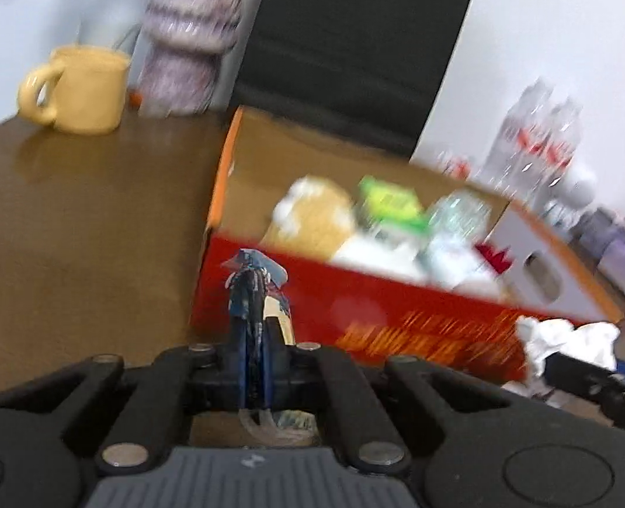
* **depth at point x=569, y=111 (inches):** 24
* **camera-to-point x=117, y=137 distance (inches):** 17
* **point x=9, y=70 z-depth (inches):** 24
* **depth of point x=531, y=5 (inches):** 22
